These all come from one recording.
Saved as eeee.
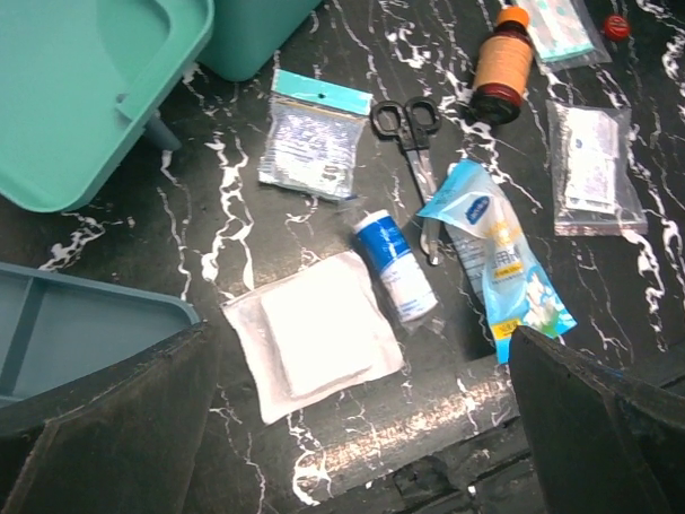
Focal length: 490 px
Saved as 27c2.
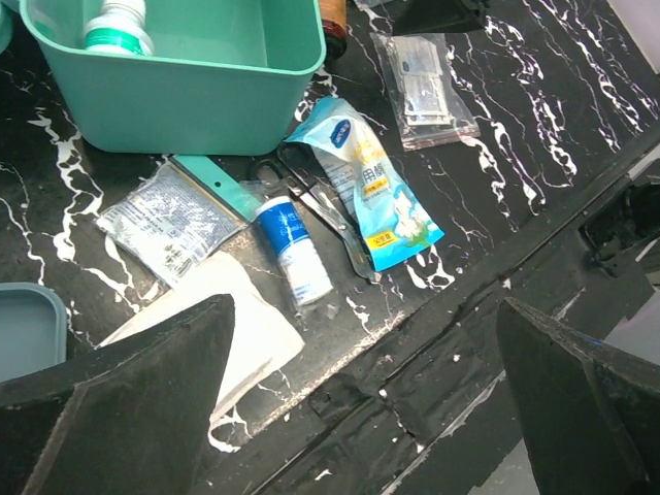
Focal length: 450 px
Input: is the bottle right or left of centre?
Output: left
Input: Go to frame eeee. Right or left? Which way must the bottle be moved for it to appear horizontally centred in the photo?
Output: left
